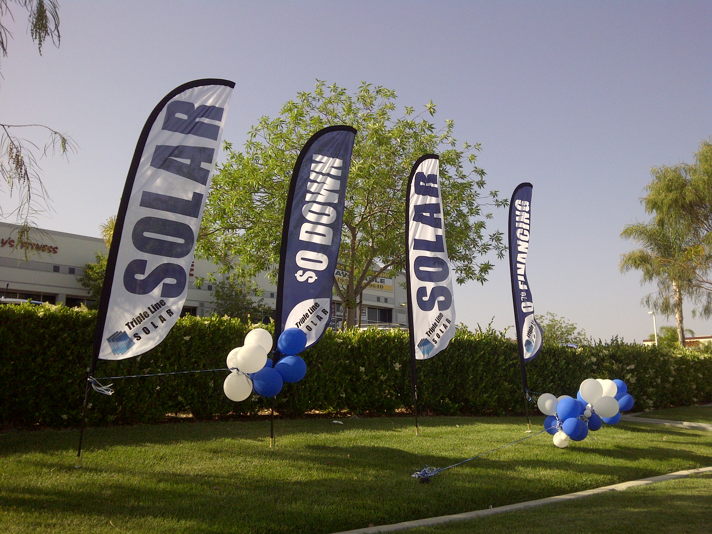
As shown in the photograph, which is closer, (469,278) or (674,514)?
(674,514)

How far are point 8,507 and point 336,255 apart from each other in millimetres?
5447

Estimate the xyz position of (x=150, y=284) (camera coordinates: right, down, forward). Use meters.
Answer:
(-2.58, 0.22, 6.55)

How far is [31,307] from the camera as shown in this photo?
828 cm

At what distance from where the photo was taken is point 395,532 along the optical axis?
475 cm

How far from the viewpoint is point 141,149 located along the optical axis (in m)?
6.64

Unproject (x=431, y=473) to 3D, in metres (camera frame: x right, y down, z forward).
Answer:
(0.95, 2.59, 6.52)

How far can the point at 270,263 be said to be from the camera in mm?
18281

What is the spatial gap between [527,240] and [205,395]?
297 inches

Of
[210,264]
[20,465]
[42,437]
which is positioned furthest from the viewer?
[210,264]

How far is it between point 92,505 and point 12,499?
781 millimetres

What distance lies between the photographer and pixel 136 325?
21.0 feet

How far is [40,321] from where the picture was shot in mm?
8203

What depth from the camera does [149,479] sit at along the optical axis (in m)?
5.73

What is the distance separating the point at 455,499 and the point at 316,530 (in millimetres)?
1853

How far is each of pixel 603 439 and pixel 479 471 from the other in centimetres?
456

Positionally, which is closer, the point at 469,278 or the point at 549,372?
the point at 549,372

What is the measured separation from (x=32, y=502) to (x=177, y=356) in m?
4.73

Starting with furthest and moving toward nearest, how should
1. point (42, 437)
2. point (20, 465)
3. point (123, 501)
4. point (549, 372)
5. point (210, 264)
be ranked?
1. point (210, 264)
2. point (549, 372)
3. point (42, 437)
4. point (20, 465)
5. point (123, 501)

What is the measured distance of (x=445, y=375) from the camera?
506 inches

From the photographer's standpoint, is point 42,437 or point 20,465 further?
point 42,437

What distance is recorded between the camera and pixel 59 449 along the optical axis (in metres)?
6.75

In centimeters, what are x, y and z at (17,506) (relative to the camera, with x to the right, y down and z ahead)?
(-306, 217, 471)
